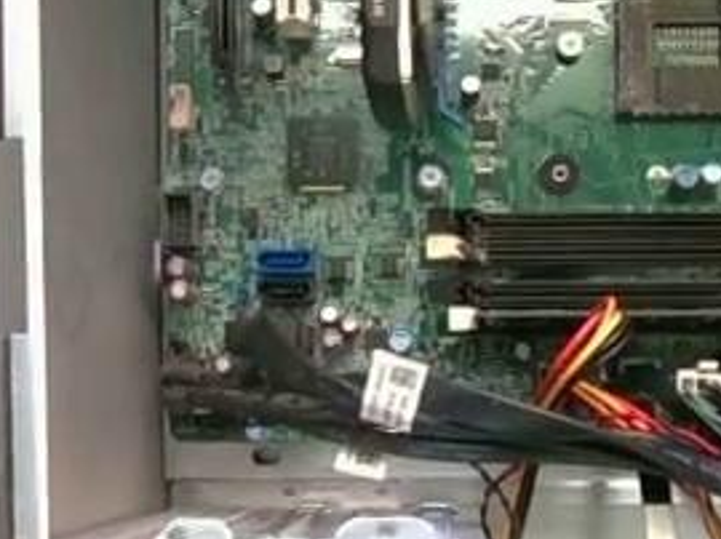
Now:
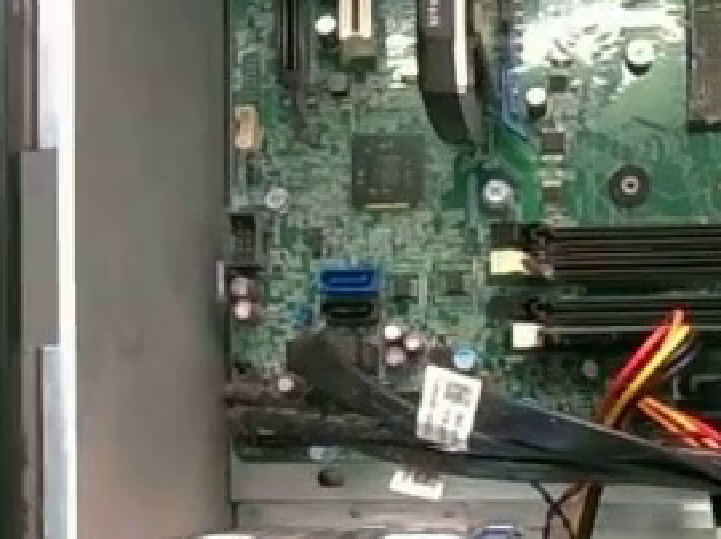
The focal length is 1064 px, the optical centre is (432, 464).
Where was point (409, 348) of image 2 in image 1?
[346, 329]
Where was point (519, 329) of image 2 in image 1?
[455, 313]
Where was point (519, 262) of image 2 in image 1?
[454, 247]
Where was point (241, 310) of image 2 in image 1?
[177, 290]
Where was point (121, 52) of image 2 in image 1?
[65, 31]
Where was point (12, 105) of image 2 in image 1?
out of view
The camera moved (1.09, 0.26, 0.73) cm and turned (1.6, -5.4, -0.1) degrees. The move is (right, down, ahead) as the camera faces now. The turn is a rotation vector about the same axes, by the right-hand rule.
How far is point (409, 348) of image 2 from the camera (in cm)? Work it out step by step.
Same point in image 1: (346, 329)
Lens distortion: small
With the camera's turn undone = (346, 329) rotated by (-1.6, 5.4, 0.1) degrees = (447, 359)
Parallax in x = 447 - 409 = 38 px
Pixels from centre = 447 - 432 = 15 px
Depth = (focal length · move right - pixels from centre · move ahead) / parallax = (1064 · 1.09 - 15 · 0.73) / 38 = (1159.76 - 10.95) / 38 = 1148.81 / 38 = 30.2 cm
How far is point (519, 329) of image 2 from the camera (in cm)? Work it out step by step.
Same point in image 1: (455, 313)
Lens distortion: small
With the camera's turn undone = (455, 313) rotated by (-1.6, 5.4, 0.1) degrees = (556, 342)
Parallax in x = 556 - 519 = 37 px
Pixels from centre = 556 - 432 = 124 px
Depth = (focal length · move right - pixels from centre · move ahead) / parallax = (1064 · 1.09 - 124 · 0.73) / 37 = (1159.76 - 90.52) / 37 = 1069.24 / 37 = 28.9 cm
